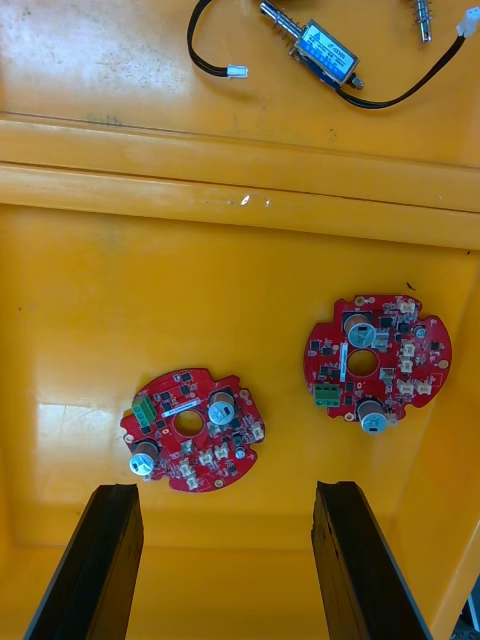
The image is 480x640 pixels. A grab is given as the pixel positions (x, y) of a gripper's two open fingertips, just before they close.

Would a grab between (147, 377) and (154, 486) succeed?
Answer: Yes

